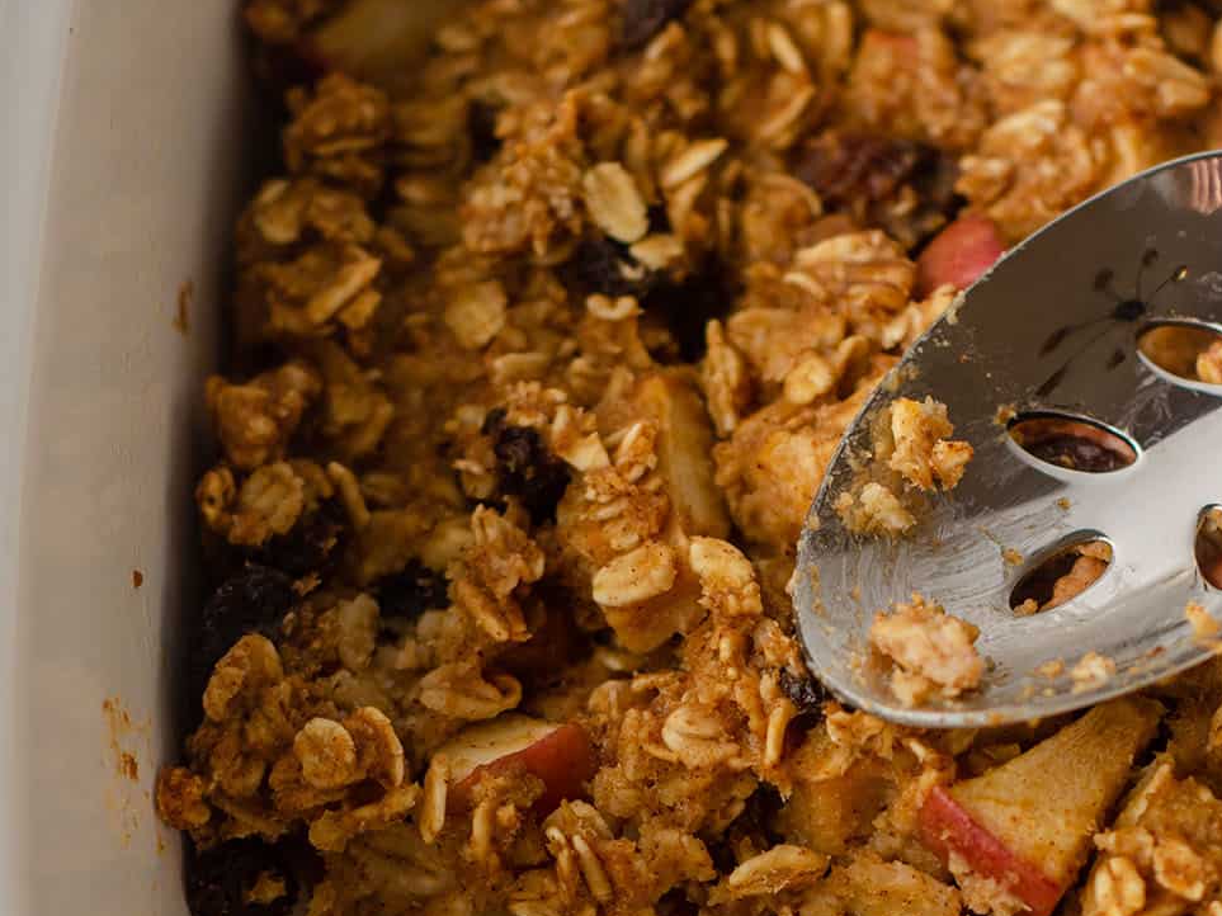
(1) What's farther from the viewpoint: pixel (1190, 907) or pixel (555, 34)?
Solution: pixel (555, 34)
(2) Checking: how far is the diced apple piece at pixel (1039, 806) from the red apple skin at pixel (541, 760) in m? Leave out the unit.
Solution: 0.043
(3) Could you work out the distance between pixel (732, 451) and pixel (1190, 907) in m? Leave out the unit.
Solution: 0.059
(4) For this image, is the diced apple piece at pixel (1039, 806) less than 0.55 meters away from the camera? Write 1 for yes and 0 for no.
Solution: 1
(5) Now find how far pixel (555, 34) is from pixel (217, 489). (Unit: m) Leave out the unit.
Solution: 0.056
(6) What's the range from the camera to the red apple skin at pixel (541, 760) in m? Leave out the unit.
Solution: 0.287
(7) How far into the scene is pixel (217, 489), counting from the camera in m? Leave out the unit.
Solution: 0.292
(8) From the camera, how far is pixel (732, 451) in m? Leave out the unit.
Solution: 0.293
